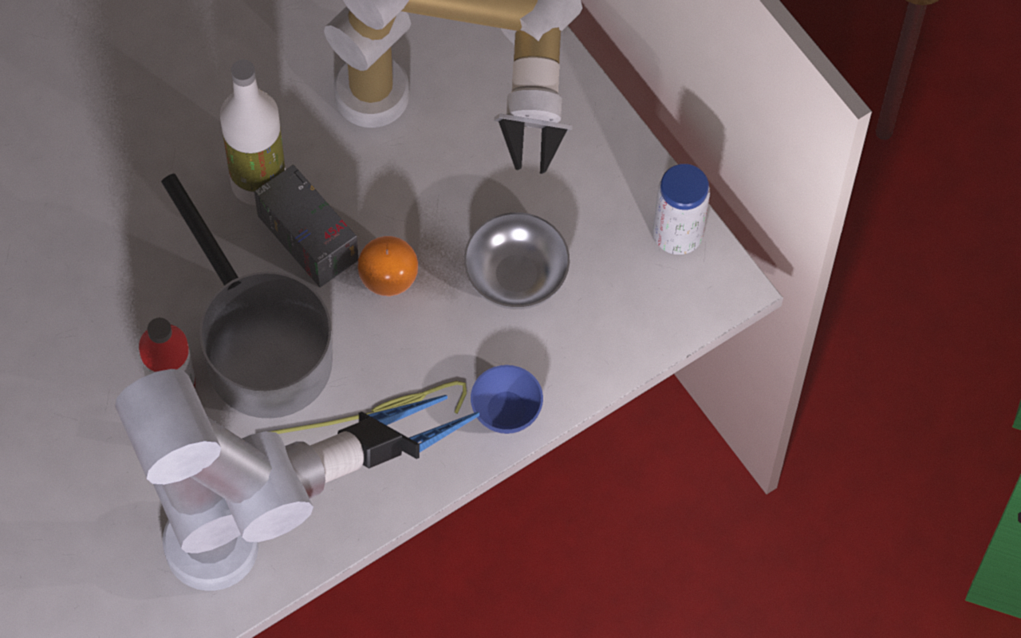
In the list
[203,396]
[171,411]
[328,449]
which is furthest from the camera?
[203,396]

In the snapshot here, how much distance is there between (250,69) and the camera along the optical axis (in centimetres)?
370.2

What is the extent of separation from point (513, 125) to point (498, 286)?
227 millimetres

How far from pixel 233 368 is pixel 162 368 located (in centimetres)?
14.9

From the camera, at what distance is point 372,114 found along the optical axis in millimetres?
3981

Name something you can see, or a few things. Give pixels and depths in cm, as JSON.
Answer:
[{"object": "bowl", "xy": [506, 399], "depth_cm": 383.7}, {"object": "jar", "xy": [681, 209], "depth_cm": 381.4}]

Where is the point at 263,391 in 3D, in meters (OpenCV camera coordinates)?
(-0.315, 0.092, 3.740)

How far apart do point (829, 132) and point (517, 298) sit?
0.522m

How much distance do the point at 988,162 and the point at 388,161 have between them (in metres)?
1.300

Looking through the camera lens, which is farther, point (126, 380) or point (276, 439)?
point (126, 380)

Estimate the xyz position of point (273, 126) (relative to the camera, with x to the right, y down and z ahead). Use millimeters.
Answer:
(-308, -250, 3797)

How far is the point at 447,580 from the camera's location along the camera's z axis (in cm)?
454.2

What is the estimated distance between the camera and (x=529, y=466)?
4.624m

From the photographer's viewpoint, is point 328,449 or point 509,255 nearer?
point 328,449

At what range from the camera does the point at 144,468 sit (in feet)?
10.956

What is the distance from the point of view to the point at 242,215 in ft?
12.965

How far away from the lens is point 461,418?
3667mm

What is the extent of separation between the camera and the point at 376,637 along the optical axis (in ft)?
14.767
